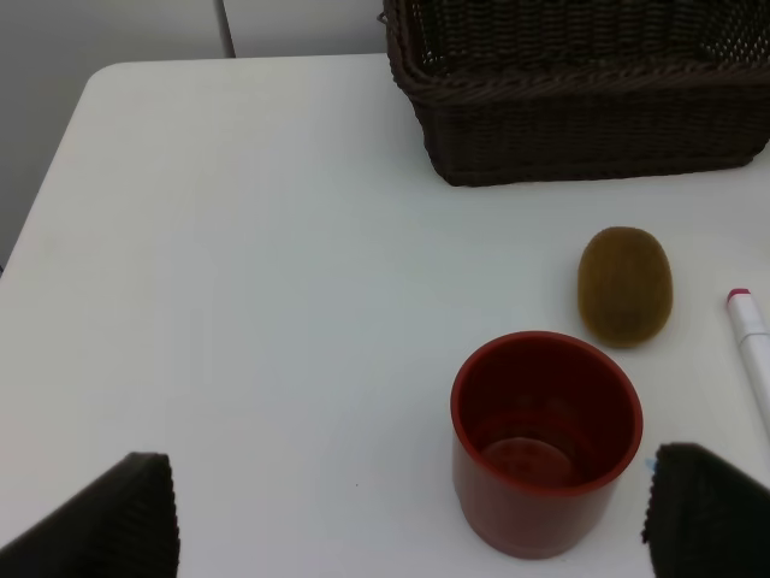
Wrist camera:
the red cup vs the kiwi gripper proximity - the red cup
